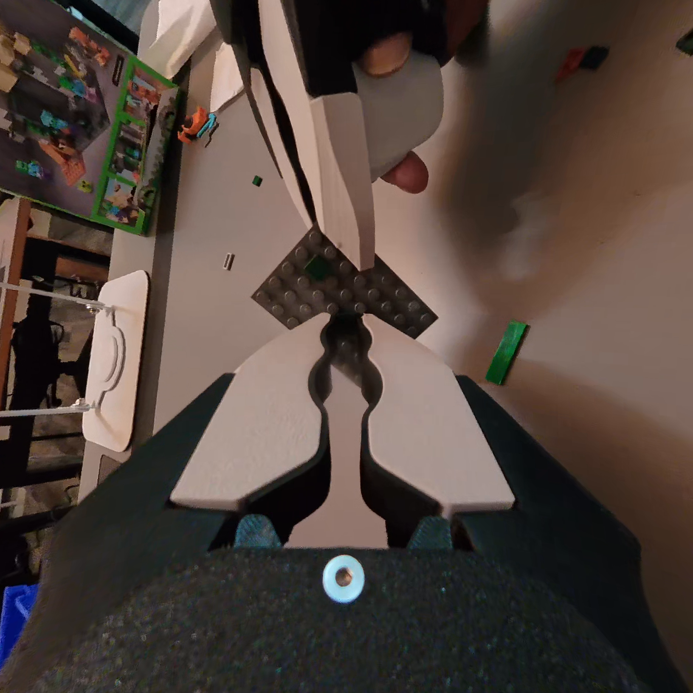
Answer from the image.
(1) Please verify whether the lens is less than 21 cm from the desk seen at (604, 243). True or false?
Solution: True
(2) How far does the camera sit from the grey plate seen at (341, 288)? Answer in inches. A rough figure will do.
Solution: The grey plate seen at (341, 288) sits about 6 in away.
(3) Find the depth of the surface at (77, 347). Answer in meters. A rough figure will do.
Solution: The camera is 2.67 m from the surface at (77, 347).
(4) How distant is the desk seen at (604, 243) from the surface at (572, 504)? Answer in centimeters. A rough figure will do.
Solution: The distance is about 13 cm.
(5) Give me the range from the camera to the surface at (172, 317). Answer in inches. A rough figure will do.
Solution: Roughly 15 in from the viewpoint.
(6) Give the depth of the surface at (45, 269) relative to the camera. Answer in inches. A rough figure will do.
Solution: Roughly 53 in from the viewpoint.
